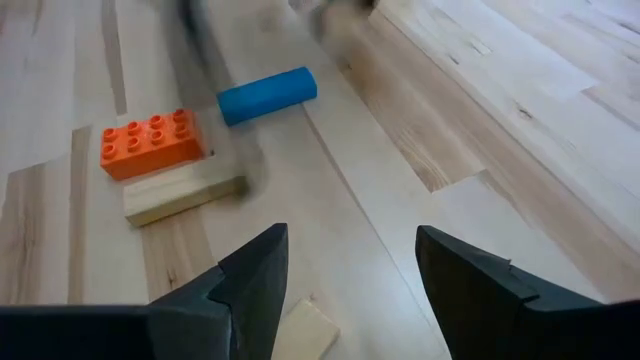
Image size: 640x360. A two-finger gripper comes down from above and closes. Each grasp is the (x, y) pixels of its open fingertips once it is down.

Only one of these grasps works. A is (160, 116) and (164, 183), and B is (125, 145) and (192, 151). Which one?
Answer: A

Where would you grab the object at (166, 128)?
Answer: [[98, 175], [212, 124]]

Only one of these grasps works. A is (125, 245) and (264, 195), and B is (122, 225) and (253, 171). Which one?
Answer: B

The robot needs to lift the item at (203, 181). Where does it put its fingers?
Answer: [[121, 217], [255, 177]]

